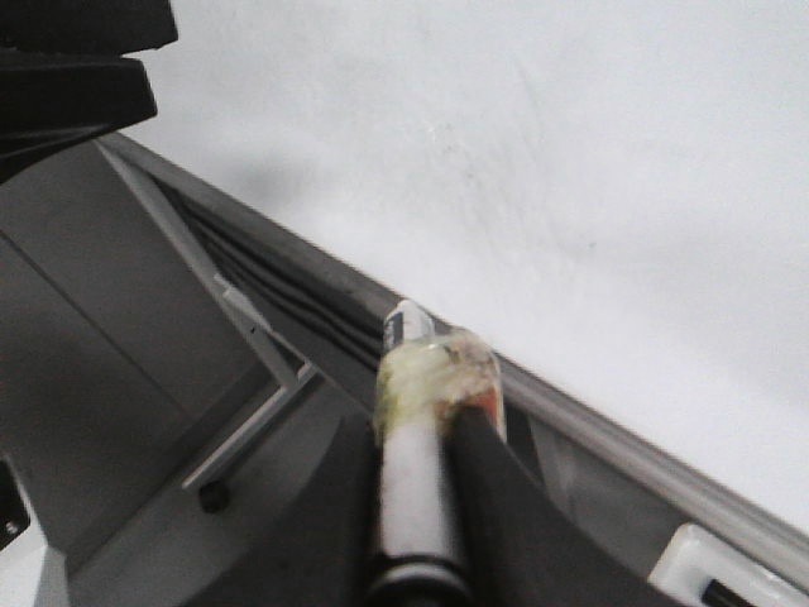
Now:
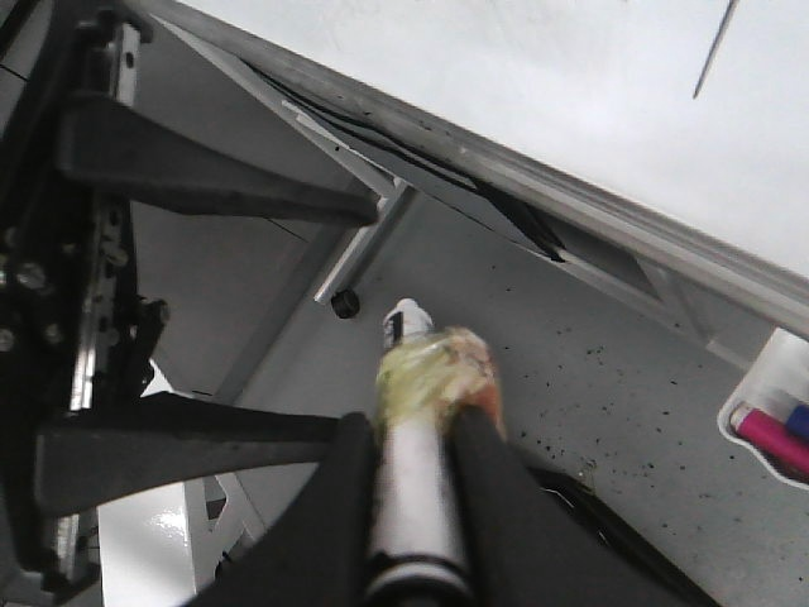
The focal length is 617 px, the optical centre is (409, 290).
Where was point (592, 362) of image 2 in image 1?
hidden
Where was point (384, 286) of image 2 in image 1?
[261, 482]
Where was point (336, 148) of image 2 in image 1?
[252, 330]
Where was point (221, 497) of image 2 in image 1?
out of view
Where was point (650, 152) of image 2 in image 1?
[597, 357]
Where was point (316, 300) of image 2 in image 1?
[183, 488]
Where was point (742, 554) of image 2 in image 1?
out of view
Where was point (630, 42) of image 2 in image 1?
[590, 273]
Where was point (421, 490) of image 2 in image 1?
moved
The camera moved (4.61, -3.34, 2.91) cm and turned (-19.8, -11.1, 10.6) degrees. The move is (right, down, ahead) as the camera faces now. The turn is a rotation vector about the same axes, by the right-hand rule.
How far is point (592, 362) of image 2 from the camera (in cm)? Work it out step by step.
In image 1: hidden, so can't triangulate
Depth by eye: about 108.1 cm
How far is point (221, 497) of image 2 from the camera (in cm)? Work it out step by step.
In image 1: out of view, so can't triangulate
Depth by eye: about 55.8 cm
